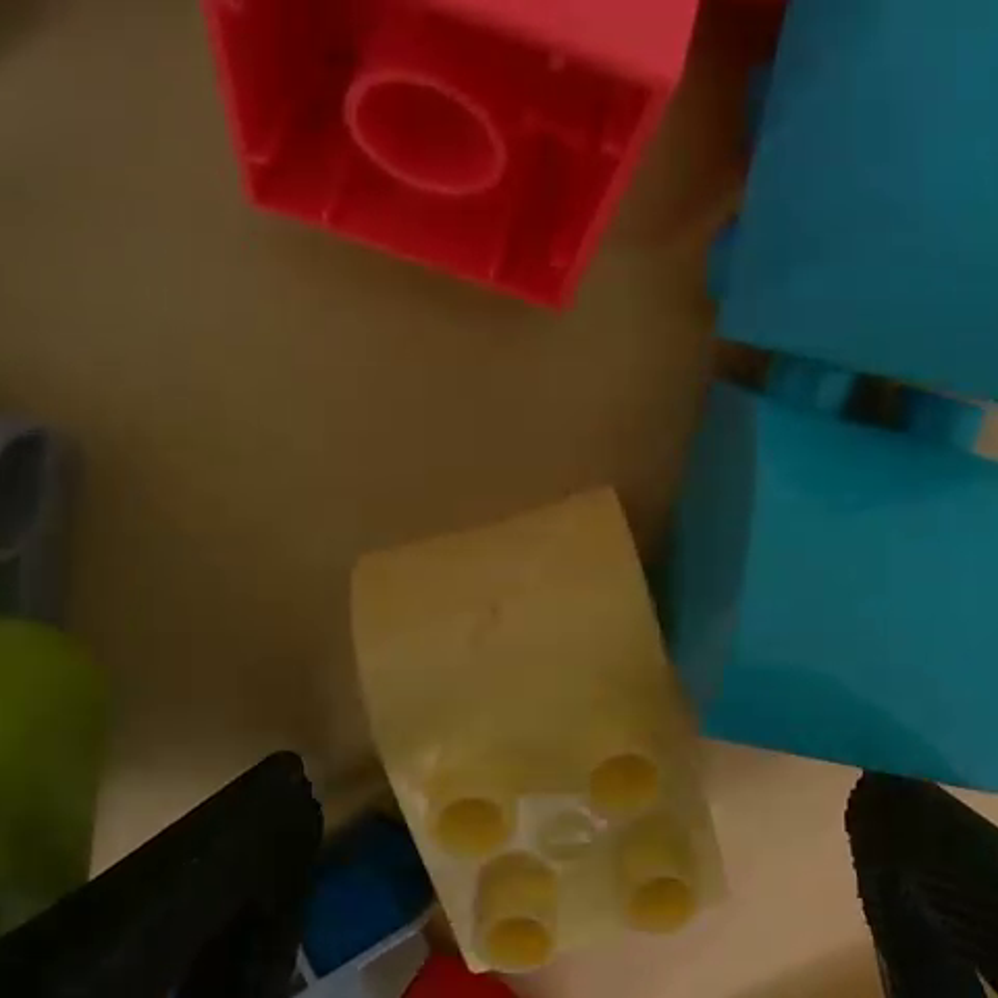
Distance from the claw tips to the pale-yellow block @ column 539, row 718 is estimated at 16 millimetres.
